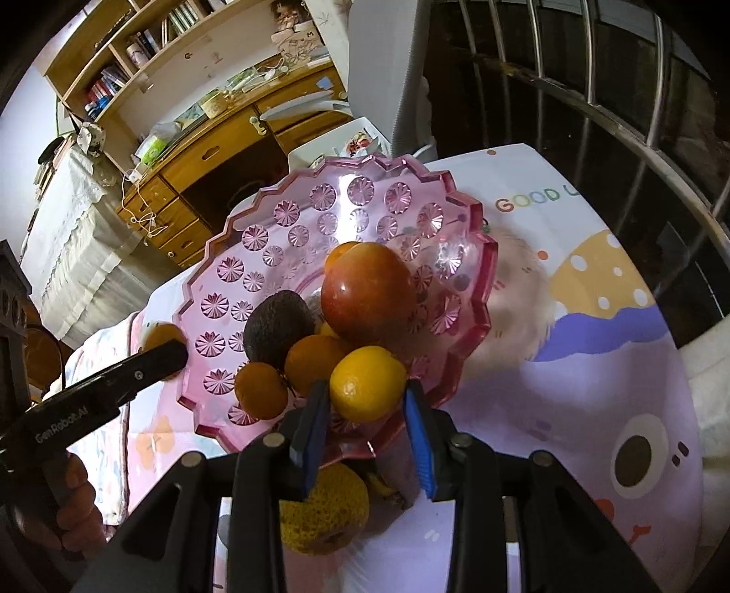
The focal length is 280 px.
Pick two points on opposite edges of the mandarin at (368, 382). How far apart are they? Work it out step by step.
True size: about 3.2 cm
Opposite edges: (362, 347), (375, 422)
Apparent size = sqrt((375 - 362)^2 + (422 - 347)^2) = 76 px
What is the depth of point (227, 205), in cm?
128.4
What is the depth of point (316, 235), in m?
0.278
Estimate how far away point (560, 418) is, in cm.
15.2
